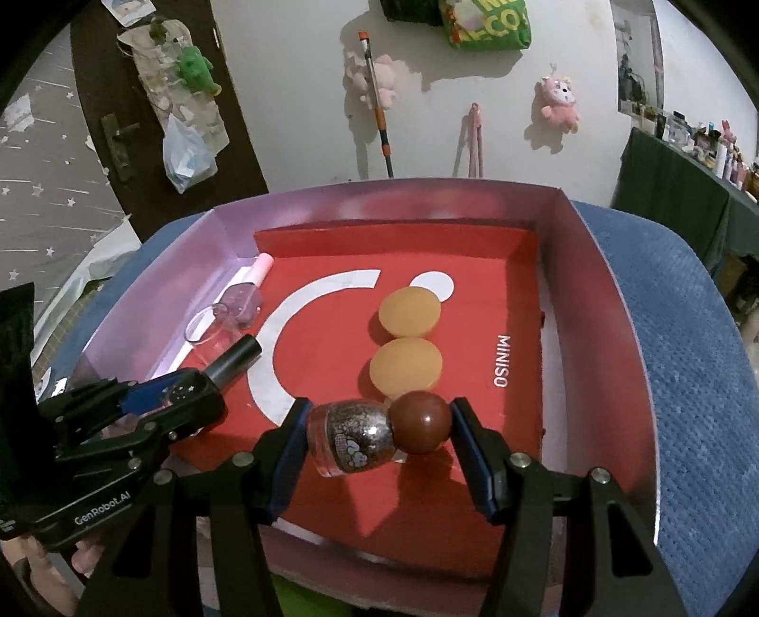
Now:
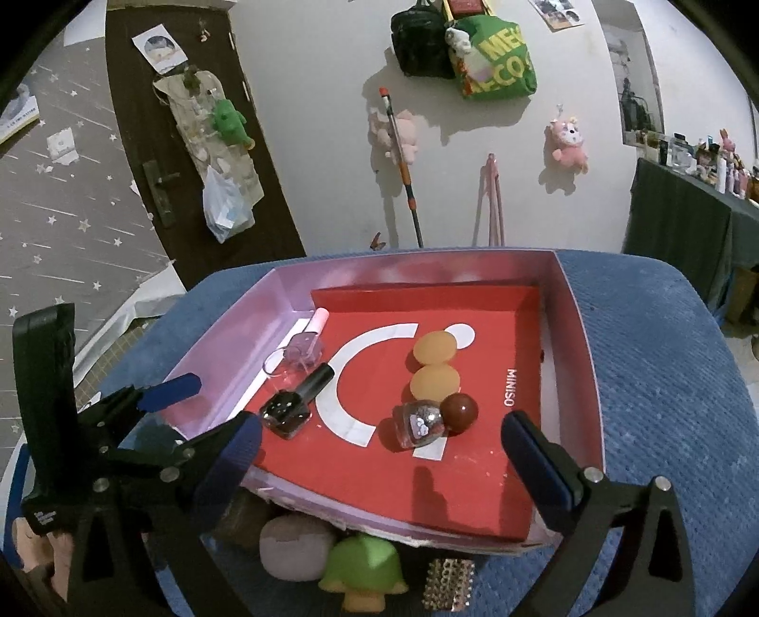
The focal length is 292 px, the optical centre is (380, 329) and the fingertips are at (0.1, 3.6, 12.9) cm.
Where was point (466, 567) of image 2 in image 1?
out of view
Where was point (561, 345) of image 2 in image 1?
[567, 306]
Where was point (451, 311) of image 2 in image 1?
[425, 256]
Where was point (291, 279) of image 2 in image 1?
[235, 222]
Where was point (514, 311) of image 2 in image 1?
[506, 259]
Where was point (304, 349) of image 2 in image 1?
[237, 305]
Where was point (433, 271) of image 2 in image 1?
[403, 206]
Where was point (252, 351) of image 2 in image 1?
[187, 308]
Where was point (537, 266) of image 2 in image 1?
[537, 204]
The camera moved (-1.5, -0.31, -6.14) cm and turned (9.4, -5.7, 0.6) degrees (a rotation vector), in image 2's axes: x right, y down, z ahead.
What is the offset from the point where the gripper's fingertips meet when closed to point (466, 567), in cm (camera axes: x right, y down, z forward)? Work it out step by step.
Match in image 1: out of view, so can't triangulate
Estimated depth ~ 10.5 cm
Right of the camera ~ 4.3 cm
Down from the camera ~ 11.9 cm
Offset = (right, down, depth) - fingertips = (4.3, 11.9, 10.5) - (0.1, 3.6, 12.9) = (4.2, 8.3, -2.4) cm
Between the fingers? no
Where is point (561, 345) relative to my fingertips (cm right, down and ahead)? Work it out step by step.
Match in image 1: (567, 306)
Lens distortion: large, but it has little effect on this depth
Without the rotation = (567, 306) rotated by (-9.4, 5.7, -0.6) degrees = (611, 352)
Parallax in x = 611 - 561 = 50 px
Pixels from centre = 611 - 380 = 231 px
Depth = (focal length * move right - pixels from centre * move ahead) / parallax = (292 * (-1.5) - 231 * (-6.14)) / 50 = (-438 - (-1418.34)) / 50 = 980.34 / 50 = 19.6 cm
Right of the camera ~ 14.2 cm
Down from the camera ~ 1.2 cm
Offset = (right, down, depth) - fingertips = (14.2, 1.2, 19.6) - (0.1, 3.6, 12.9) = (14.1, -2.4, 6.7) cm
Between the fingers? no
